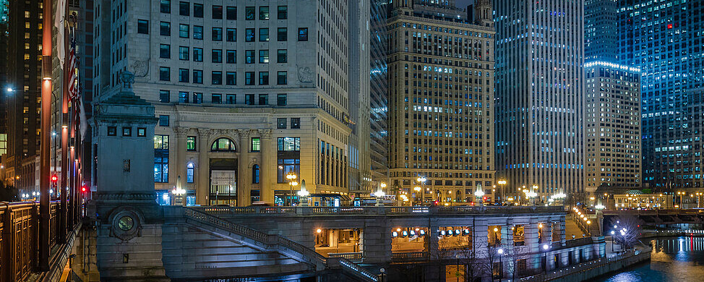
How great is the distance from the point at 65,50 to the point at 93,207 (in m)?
20.7

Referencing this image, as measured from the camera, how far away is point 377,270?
7223cm

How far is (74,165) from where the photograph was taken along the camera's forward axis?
50.8 metres

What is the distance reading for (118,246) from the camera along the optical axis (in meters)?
59.7

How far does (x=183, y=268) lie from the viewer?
6166cm

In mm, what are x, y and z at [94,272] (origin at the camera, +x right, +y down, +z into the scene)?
(-17989, 9212, 57898)

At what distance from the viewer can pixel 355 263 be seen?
221 ft

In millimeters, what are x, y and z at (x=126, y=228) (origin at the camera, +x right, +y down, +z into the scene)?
(-16350, 6327, 60190)

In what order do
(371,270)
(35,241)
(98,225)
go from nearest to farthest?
(35,241) → (98,225) → (371,270)

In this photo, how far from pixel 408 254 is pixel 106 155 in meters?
28.9

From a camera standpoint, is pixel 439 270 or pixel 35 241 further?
pixel 439 270

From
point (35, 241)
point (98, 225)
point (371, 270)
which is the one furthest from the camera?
point (371, 270)

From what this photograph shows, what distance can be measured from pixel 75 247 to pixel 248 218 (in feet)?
59.0

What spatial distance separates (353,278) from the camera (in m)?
65.4

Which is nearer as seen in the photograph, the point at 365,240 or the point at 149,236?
the point at 149,236

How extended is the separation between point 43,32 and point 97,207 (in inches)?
1410

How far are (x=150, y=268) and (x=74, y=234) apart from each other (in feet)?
53.0

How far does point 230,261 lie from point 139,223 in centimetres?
740

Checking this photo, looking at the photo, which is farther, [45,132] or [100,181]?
[100,181]

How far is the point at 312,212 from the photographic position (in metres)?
70.4

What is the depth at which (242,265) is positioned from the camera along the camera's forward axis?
6308 centimetres

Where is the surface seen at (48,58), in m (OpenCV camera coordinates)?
(-9.72, -2.62, 26.59)

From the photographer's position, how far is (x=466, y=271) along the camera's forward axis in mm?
77370
